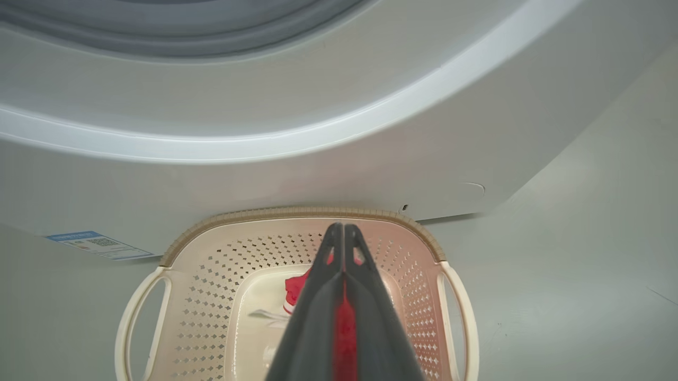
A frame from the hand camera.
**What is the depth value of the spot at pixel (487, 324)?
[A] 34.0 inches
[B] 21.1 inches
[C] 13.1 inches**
C

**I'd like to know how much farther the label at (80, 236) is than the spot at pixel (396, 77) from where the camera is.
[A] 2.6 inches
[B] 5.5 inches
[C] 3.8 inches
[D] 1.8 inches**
C

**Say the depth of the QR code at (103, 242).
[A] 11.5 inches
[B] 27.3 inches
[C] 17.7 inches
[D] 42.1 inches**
A

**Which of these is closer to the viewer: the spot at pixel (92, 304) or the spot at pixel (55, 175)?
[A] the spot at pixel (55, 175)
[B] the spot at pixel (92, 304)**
A

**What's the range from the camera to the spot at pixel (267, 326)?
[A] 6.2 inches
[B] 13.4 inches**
B

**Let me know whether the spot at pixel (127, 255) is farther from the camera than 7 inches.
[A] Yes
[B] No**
A

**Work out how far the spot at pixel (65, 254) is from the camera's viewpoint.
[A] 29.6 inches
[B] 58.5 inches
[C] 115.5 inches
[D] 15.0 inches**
D

